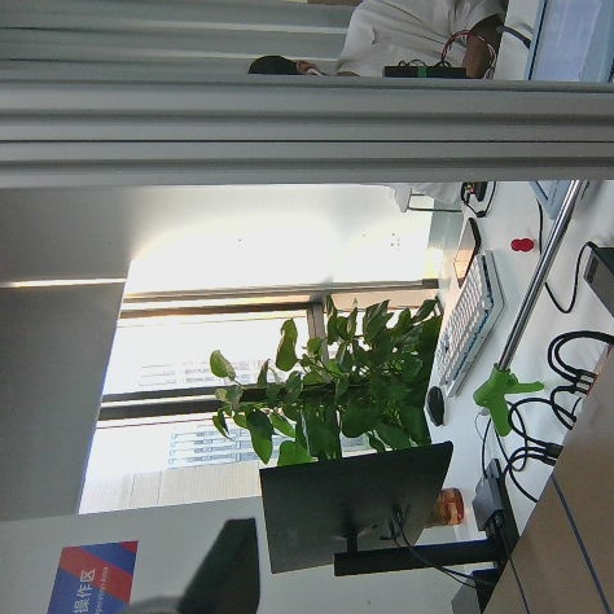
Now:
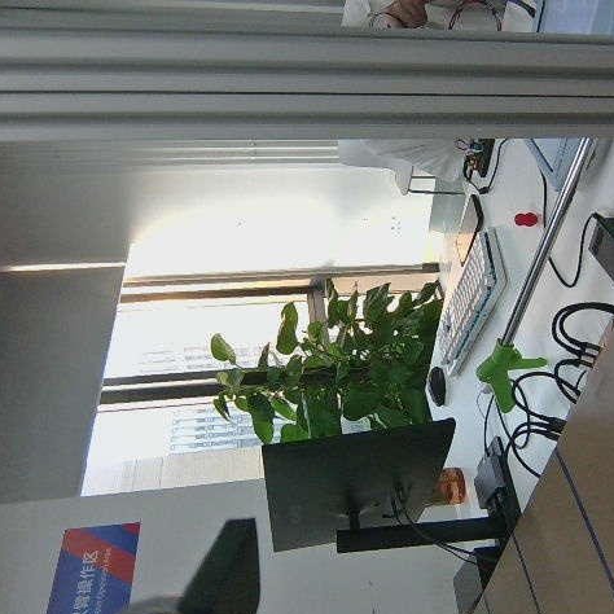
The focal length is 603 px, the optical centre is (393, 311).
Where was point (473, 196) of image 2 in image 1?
[470, 219]
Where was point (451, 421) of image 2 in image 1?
[448, 445]
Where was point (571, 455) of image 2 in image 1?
[567, 483]
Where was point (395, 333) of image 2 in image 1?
[394, 350]
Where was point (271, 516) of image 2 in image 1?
[268, 537]
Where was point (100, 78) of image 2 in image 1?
[105, 128]
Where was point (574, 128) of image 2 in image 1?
[565, 171]
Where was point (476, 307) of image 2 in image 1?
[473, 329]
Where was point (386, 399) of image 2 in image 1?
[385, 416]
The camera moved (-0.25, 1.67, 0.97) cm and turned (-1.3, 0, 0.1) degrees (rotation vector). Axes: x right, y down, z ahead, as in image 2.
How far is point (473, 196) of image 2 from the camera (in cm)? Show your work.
In image 1: (470, 219)
Lens distortion: small
Corrected for the turn = (470, 219) rotated by (1.3, 0, -0.1) degrees = (470, 205)
Disparity in y = 205 − 196 = 9 px, too small to triangulate
Depth by eye ≈ 123.2 cm
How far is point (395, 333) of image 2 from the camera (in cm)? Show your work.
In image 1: (394, 350)
Lens distortion: small
Corrected for the turn = (394, 350) rotated by (1.3, 0, -0.1) degrees = (394, 336)
Disparity in y = 336 − 333 = 3 px, too small to triangulate
Depth by eye ≈ 306.3 cm
